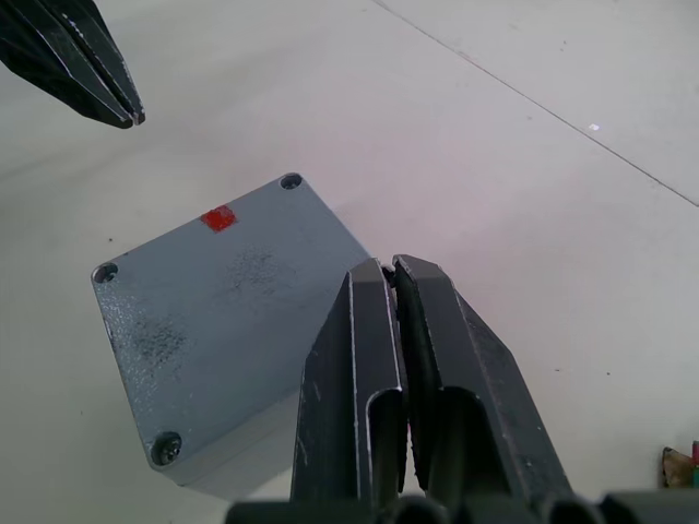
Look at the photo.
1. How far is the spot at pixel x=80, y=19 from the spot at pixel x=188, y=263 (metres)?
0.075 m.
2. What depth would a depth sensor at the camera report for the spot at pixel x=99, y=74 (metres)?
0.119 m.
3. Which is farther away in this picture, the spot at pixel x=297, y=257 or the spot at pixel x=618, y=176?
The spot at pixel x=618, y=176.
